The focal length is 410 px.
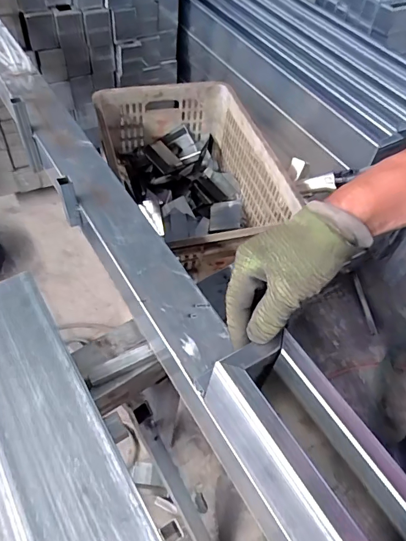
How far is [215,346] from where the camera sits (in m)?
0.501

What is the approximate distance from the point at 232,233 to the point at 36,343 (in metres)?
0.384

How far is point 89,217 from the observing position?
0.602 m

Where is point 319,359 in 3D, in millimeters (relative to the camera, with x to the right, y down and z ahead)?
(371, 283, 1315)

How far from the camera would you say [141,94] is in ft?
3.376

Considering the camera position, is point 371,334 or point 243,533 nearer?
point 243,533

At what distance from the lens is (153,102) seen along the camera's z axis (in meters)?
1.053

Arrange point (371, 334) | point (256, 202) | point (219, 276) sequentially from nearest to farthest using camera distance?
point (219, 276) → point (256, 202) → point (371, 334)

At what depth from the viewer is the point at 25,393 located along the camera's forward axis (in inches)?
19.14

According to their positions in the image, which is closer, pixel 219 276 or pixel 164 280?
pixel 164 280

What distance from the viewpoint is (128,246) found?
1.917 ft

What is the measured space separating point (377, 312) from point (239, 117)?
0.881 metres

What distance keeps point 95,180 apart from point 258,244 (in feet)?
1.214

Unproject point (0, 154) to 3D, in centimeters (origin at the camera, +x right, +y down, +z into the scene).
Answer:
(-68.0, -39.1, 139.4)

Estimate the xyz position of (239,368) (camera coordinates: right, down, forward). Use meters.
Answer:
(0.033, 0.089, 0.380)

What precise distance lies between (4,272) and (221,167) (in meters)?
0.805

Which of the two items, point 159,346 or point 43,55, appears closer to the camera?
point 159,346

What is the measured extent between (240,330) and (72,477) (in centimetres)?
23.9

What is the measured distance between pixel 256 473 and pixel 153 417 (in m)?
0.468

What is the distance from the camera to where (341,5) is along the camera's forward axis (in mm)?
1783

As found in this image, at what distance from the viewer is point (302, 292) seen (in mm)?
360

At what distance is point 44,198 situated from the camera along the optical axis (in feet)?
5.224

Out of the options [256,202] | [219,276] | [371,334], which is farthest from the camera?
[371,334]
